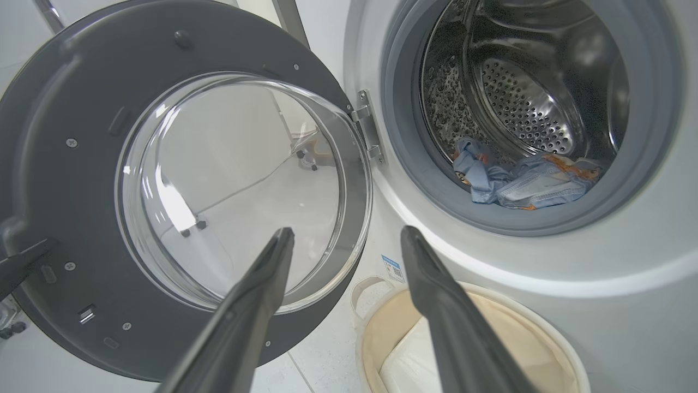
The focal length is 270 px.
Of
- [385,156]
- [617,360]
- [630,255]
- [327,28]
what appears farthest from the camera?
[385,156]

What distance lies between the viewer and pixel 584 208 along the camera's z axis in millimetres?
281

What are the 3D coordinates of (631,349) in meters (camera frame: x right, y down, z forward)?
(0.327, 0.177, 0.286)

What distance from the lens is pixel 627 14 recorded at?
186 mm

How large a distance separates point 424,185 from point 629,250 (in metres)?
0.272

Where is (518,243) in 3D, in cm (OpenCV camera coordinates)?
(24.2, 6.8, 37.4)

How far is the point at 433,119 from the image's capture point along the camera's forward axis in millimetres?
504

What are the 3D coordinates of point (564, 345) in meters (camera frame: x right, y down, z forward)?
(0.270, 0.187, 0.321)

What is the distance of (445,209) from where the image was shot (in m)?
0.457

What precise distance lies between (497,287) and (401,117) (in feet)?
1.029

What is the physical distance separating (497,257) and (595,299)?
0.129 meters

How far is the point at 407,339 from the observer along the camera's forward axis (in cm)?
49.2

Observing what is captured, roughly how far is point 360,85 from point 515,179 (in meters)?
0.297

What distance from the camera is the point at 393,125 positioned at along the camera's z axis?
45.7cm

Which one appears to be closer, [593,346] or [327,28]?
[593,346]

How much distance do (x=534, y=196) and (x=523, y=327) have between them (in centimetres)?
19.1

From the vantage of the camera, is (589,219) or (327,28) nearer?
(589,219)

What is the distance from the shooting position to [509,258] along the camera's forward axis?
397 mm

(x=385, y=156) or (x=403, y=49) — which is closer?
(x=403, y=49)

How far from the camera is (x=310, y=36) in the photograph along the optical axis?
482 mm

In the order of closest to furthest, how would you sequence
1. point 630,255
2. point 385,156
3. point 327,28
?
point 630,255, point 327,28, point 385,156

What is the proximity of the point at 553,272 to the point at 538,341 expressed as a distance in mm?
105

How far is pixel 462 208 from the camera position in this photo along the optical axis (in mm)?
441
